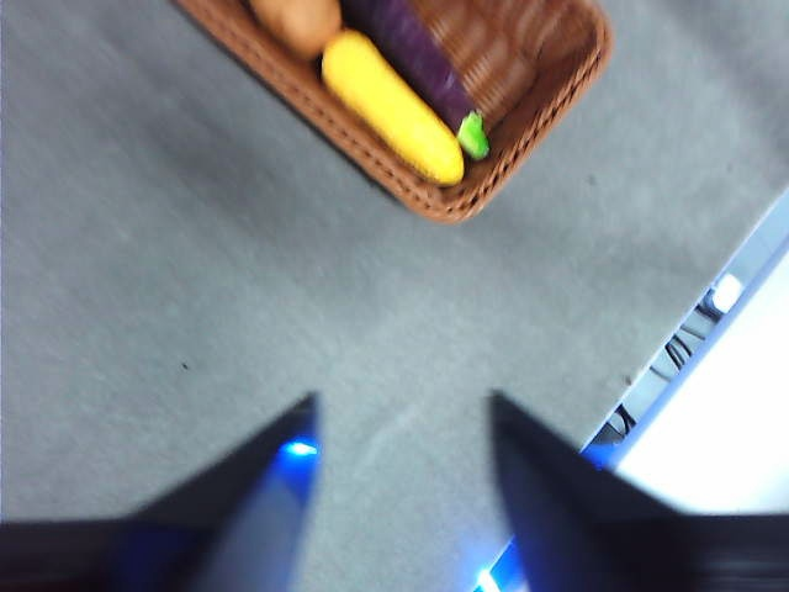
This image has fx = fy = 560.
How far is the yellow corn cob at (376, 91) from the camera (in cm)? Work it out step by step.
Physical span ≈ 13.1 cm
Edge pixels: (329, 44), (462, 176)
Span in the image = √((462 − 329)² + (176 − 44)²) = 187 px
Distance = focal length × physical span / span in the image = 560 × 13.1 / 187 = 39.2 cm
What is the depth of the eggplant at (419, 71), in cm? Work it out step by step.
Physical span ≈ 3.2 cm
Edge pixels: (408, 82), (442, 52)
Span in the image = √((442 − 408)² + (82 − 52)²) = 45 px
Distance = focal length × physical span / span in the image = 560 × 3.2 / 45 = 39.8 cm
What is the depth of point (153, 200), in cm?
42.1
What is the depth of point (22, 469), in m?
0.376
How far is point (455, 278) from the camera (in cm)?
43.4
